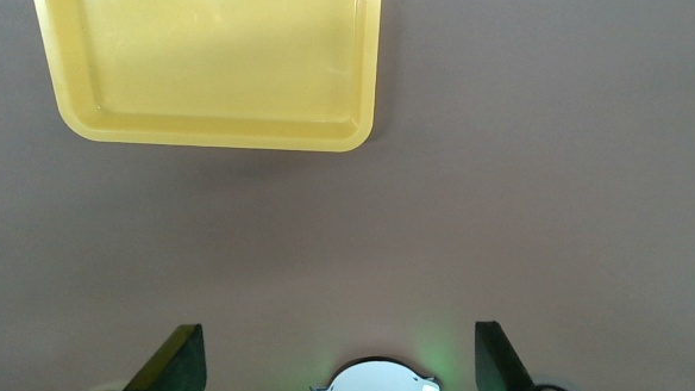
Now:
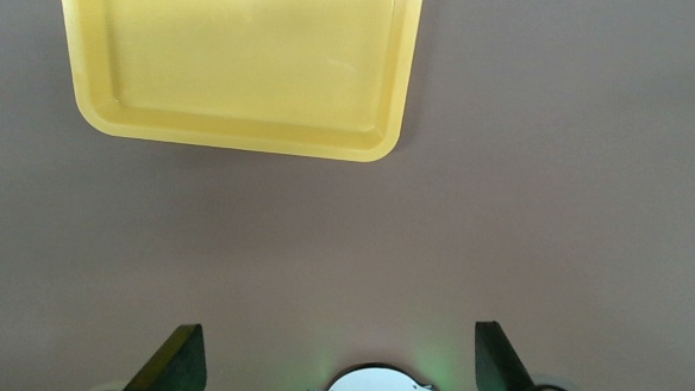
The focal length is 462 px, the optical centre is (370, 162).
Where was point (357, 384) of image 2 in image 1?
[357, 378]
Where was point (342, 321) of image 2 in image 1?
[337, 315]
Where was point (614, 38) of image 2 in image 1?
[582, 11]
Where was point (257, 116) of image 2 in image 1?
[235, 114]
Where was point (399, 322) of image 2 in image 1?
[394, 314]
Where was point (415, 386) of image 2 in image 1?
[417, 379]
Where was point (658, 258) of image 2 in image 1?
[654, 234]
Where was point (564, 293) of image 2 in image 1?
[560, 276]
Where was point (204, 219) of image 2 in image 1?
[192, 220]
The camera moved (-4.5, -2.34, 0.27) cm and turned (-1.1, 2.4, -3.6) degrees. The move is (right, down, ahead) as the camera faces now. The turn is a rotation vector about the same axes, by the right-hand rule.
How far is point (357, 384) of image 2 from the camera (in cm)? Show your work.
In image 1: (357, 378)
Lens distortion: small
Without the rotation = (357, 378) rotated by (1.1, -2.4, 3.6) degrees = (325, 366)
Shift in x = 325 − 357 = -32 px
Pixels from centre = 325 − 370 = -45 px
Depth = (focal length × move right − pixels from centre × move ahead) / shift = (462 × (-4.5) − (-45) × 0.27) / (-32) = (-2079 − (-12.15)) / (-32) = -2066.85 / (-32) = 64.6 cm
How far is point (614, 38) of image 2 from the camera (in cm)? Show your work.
In image 1: (582, 11)
Lens distortion: small
Without the rotation = (582, 11) rotated by (1.1, -2.4, 3.6) degrees = (569, 17)
Shift in x = 569 − 614 = -45 px
Pixels from centre = 569 − 370 = 199 px
Depth = (focal length × move right − pixels from centre × move ahead) / shift = (462 × (-4.5) − 199 × 0.27) / (-45) = (-2079 − 53.73) / (-45) = -2132.73 / (-45) = 47.4 cm
